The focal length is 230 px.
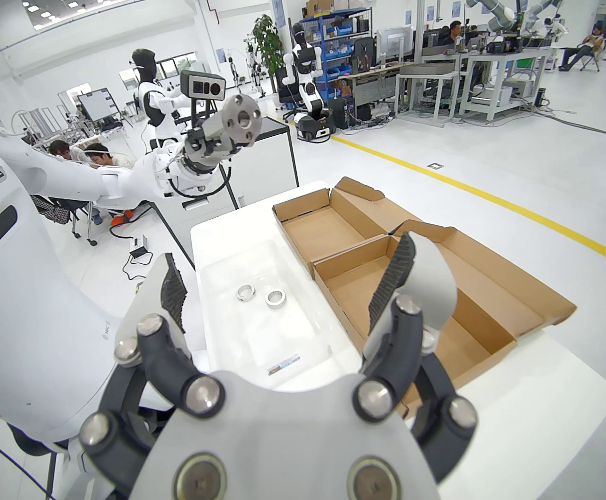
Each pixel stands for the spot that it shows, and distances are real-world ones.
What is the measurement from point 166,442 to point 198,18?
7004 millimetres

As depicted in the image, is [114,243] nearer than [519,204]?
No

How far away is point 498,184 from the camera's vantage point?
195.8 centimetres

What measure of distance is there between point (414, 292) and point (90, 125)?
6.009 m

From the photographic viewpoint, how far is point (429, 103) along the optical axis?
3.960 m

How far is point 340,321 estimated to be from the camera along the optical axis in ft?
1.573

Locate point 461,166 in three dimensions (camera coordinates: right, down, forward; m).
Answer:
(1.815, -0.791, 2.322)

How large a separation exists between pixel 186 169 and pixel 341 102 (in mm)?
3985

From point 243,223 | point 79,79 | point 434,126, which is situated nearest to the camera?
point 243,223

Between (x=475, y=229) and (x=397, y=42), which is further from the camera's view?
(x=397, y=42)

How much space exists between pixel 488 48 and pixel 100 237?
5556 millimetres

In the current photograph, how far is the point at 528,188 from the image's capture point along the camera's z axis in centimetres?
183.1

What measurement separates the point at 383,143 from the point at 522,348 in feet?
10.834

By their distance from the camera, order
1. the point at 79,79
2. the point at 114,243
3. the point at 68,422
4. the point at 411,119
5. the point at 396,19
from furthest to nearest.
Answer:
1. the point at 79,79
2. the point at 396,19
3. the point at 411,119
4. the point at 114,243
5. the point at 68,422

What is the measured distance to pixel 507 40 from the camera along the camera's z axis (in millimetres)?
2700

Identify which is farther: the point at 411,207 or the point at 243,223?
the point at 411,207

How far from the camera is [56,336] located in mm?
307

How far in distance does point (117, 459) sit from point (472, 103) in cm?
476.6

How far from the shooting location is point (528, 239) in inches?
57.41

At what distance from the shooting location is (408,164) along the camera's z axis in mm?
2570

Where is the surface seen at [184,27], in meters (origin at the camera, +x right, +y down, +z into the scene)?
(-2.397, -4.788, 4.824)

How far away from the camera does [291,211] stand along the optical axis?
0.804m

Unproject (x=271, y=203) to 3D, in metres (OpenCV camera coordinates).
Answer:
(-0.086, -0.151, 0.931)
